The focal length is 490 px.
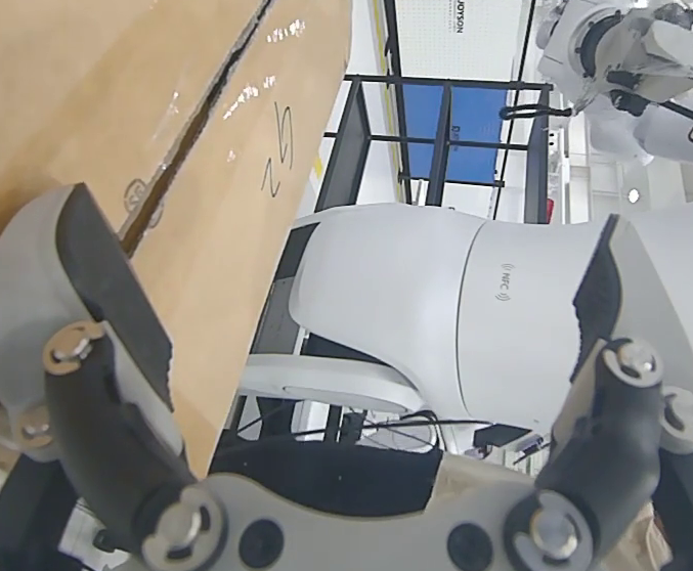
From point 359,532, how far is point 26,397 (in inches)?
2.65

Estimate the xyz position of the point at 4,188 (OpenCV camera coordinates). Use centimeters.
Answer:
(-7.2, -2.0, 10.1)

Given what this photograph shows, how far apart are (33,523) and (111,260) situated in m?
0.05

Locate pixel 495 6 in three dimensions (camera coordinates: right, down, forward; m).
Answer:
(1.020, -1.884, 3.036)

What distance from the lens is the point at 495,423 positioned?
516mm

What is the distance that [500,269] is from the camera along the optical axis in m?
0.47

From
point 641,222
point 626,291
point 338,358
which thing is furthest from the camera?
point 338,358

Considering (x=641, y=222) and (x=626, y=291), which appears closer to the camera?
(x=626, y=291)

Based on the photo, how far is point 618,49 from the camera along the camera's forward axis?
1.176 ft

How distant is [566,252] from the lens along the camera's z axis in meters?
0.46

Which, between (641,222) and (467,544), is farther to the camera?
(641,222)

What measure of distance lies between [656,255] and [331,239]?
32.7 cm

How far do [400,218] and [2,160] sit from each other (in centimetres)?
46.6

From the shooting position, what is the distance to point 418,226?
52.5cm

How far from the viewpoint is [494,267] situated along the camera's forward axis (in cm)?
47.3

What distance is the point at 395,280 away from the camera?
50.6cm

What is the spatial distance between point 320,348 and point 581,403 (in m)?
0.49

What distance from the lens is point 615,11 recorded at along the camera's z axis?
40.0 cm

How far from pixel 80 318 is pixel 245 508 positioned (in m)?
0.05

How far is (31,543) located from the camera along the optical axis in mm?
80

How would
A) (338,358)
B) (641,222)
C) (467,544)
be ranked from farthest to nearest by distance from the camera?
(338,358) > (641,222) > (467,544)

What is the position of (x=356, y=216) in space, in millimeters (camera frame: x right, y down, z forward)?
(12, -82, 581)
